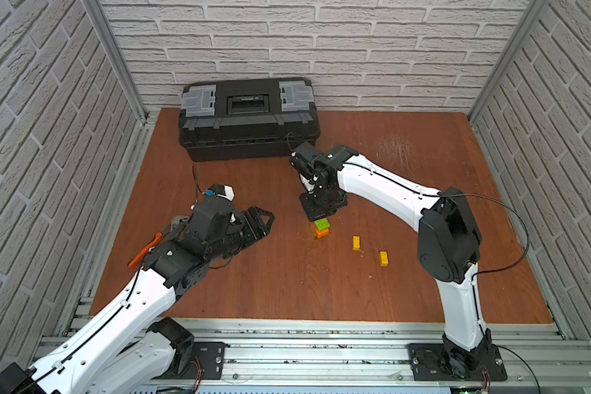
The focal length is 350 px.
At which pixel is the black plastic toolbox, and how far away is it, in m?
(263, 117), 0.983 m
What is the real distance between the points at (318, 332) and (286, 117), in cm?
56.0
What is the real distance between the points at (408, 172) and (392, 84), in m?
0.30
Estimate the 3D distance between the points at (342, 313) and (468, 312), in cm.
31.4
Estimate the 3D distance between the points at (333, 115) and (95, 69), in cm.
75.6
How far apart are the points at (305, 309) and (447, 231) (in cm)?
45.2
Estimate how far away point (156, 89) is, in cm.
118.6
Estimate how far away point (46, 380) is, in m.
0.41
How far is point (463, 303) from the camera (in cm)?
58.5
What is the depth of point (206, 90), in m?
1.04
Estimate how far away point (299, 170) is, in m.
0.77
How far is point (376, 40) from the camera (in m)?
1.05
